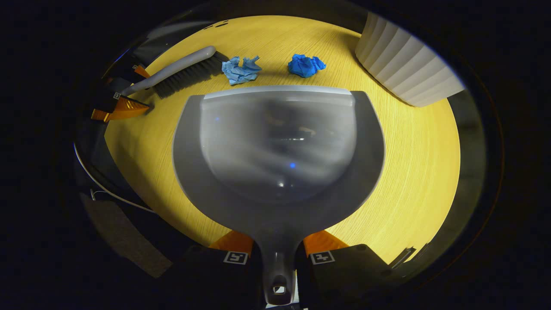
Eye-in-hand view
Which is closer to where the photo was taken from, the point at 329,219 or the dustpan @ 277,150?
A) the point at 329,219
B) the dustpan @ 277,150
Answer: A
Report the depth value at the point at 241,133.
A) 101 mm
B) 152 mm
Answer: B
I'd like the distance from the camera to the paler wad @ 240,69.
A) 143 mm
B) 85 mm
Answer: A
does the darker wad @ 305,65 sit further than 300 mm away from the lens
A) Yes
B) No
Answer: B
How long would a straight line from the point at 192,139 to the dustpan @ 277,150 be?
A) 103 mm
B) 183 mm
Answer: A
